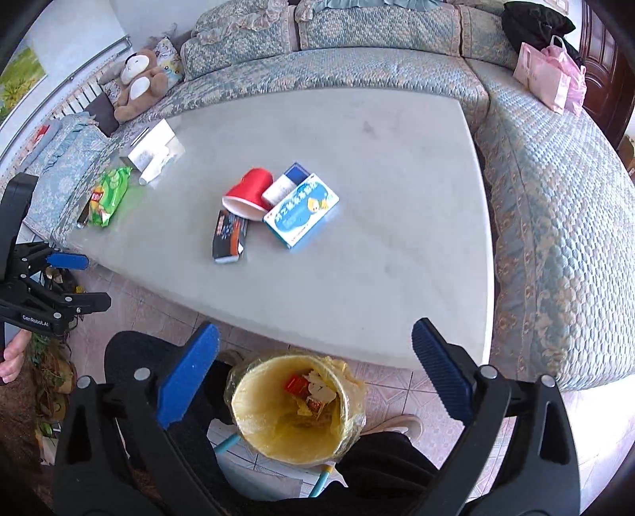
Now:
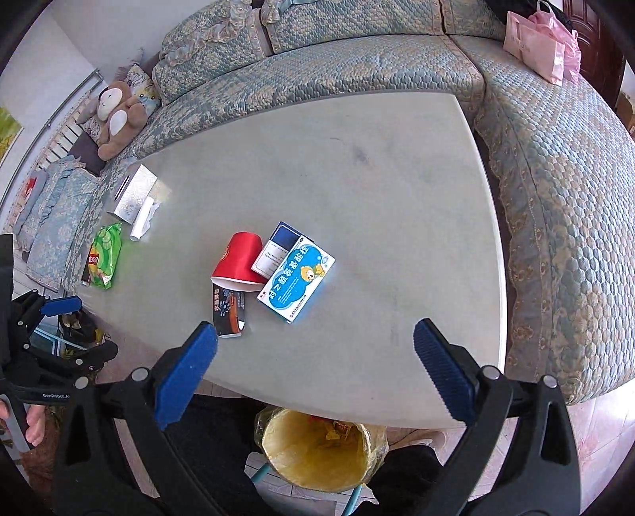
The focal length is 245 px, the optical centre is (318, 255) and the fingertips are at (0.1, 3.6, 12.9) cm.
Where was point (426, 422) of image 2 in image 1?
[407, 361]
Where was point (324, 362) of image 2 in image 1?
[317, 287]
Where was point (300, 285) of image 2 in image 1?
[305, 214]
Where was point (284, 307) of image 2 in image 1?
[287, 230]
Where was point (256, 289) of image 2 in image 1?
[263, 214]
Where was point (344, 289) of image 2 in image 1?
[345, 226]
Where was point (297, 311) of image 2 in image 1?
[298, 237]
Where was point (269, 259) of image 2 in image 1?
[279, 190]
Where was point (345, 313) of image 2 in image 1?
[343, 244]
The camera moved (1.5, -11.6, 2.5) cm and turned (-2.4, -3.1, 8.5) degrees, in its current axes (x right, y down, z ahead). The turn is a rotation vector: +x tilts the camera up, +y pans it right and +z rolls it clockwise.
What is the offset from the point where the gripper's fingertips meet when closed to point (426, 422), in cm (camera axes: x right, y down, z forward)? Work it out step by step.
Same point in image 1: (407, 361)
Lens distortion: too large to triangulate
Depth ≈ 23.9 cm
Right of the camera ≈ 14.1 cm
Down from the camera ≈ 21.8 cm
Offset = (right, down, depth) − fingertips = (14.1, 21.8, 23.9) − (0.1, 3.6, 12.9) = (14.0, 18.2, 11.0) cm
Would closing now pinch that exact spot? no
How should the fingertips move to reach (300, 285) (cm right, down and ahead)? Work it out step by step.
Same point in image 1: (305, 214)
Lens distortion: small
With the camera's turn undone = (305, 214) rotated by (2.4, 3.1, -8.5) degrees = (311, 205)
Parallax in y = 205 − 285 = -80 px
Pixels from centre = 205 − 255 = -50 px
Depth = (focal length × move down − pixels from centre × move ahead) / parallax = (245 × (-11.6) − (-50) × 2.5) / (-80) = (-2842 − (-125)) / (-80) = -2717 / (-80) = 34.0 cm
Right of the camera ≈ -2.4 cm
Down from the camera ≈ 4.3 cm
Offset = (right, down, depth) − fingertips = (-2.4, 4.3, 34.0) − (0.1, 3.6, 12.9) = (-2.5, 0.7, 21.1) cm
Would closing now pinch that exact spot? no
